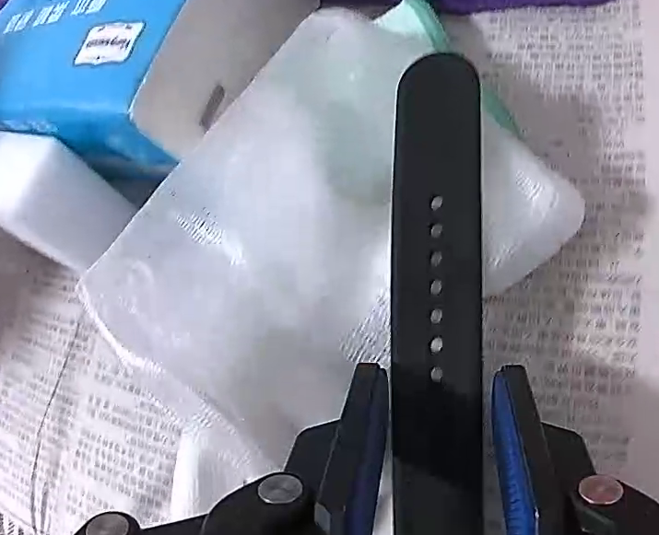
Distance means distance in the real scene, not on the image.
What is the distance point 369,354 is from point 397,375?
15mm

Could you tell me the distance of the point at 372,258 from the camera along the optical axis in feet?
0.423

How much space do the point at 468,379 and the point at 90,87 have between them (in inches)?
5.16

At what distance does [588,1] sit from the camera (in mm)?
154

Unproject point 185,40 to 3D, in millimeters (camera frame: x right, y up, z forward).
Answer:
(-44, 64, 151)

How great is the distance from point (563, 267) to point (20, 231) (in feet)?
0.546

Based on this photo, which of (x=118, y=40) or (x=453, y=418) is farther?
(x=118, y=40)

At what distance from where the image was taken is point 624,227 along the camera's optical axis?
12.9 cm

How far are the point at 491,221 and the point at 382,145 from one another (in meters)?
0.032

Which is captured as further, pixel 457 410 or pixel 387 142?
pixel 387 142

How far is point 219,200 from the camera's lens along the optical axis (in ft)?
0.437

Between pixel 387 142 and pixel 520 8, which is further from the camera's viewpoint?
pixel 520 8

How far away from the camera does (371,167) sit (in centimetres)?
13.2

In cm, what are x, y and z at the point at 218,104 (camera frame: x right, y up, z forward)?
(-3.5, 4.9, 16.8)

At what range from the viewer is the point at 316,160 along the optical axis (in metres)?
0.130

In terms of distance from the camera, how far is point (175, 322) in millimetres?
127

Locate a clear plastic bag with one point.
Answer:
(280, 255)

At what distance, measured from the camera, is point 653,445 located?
10.9cm
